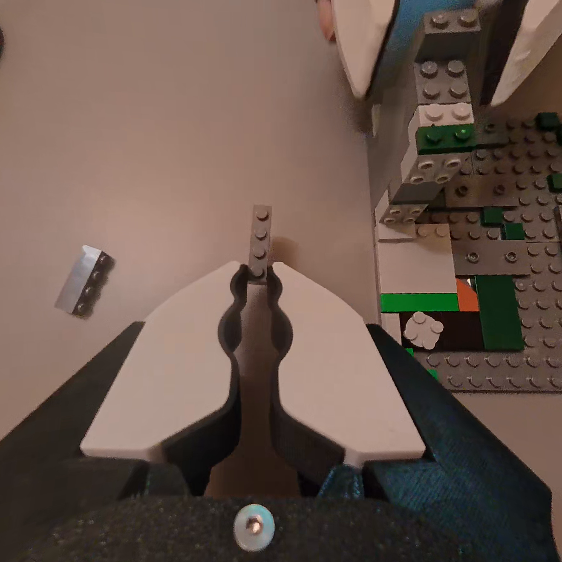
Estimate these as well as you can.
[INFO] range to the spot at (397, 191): 14 cm.
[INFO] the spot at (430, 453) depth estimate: 6 cm.
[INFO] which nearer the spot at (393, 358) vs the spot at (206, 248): The spot at (393, 358).
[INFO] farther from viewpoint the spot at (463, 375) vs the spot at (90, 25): The spot at (90, 25).
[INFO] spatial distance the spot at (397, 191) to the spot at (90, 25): 20 cm.
